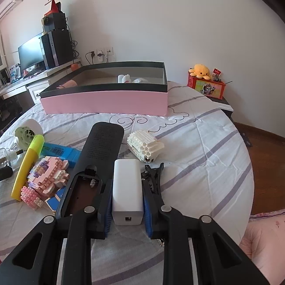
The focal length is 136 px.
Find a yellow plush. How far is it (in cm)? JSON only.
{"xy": [200, 70], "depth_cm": 85.3}
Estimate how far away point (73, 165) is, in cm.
15.6
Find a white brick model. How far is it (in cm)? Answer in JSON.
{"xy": [144, 145], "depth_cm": 15.2}
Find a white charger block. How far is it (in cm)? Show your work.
Location: (127, 190)
Edges: (112, 192), (142, 192)
Size in pixels = 142 - 112 = 30 px
Real size ≈ 2.2 cm
Distance = focal length · real size / size in pixels = 136 · 2.2 / 30 = 10.0 cm
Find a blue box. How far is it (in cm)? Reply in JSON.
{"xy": [63, 152], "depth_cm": 16.9}
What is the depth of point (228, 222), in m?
0.094
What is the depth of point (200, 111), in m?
0.235
